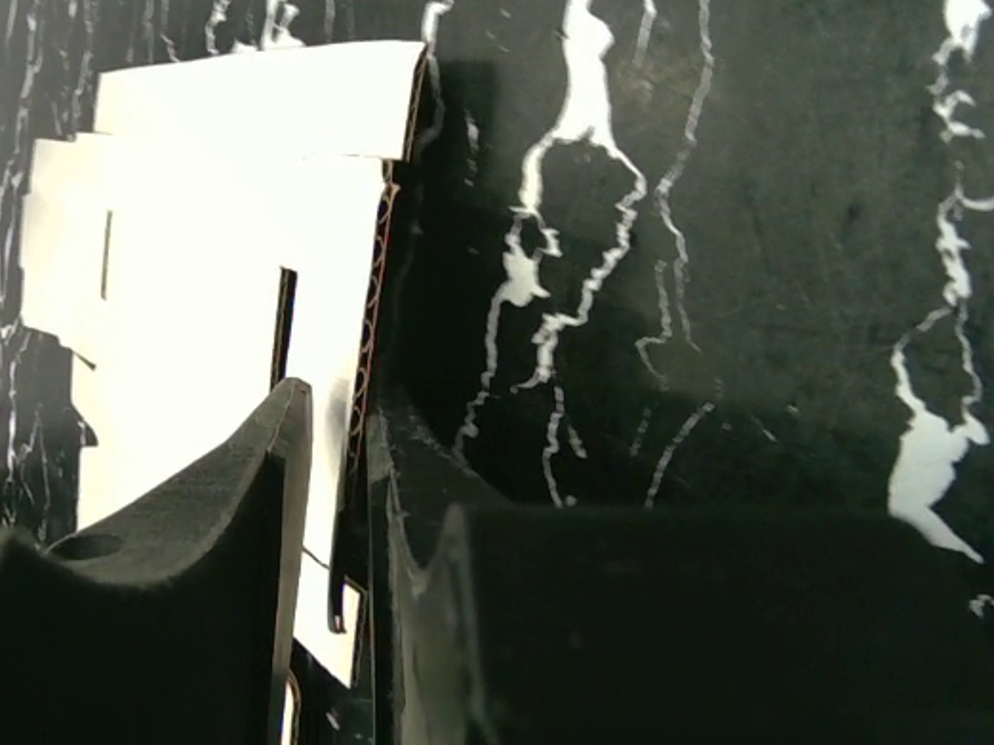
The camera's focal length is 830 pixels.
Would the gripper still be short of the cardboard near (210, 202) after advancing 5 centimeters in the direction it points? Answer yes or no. Yes.
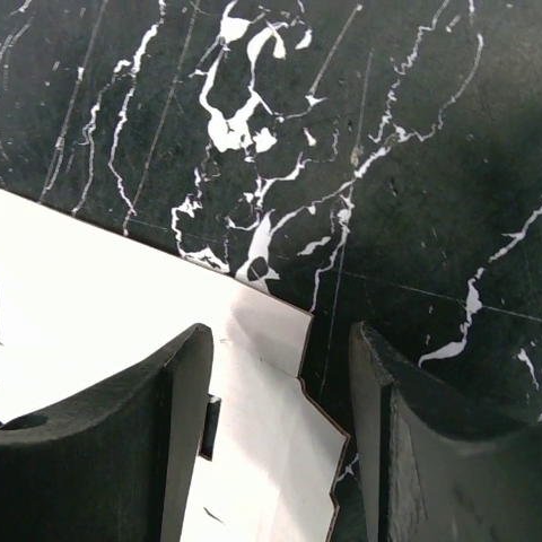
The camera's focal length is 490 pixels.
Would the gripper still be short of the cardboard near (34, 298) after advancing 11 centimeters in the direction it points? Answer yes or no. No.
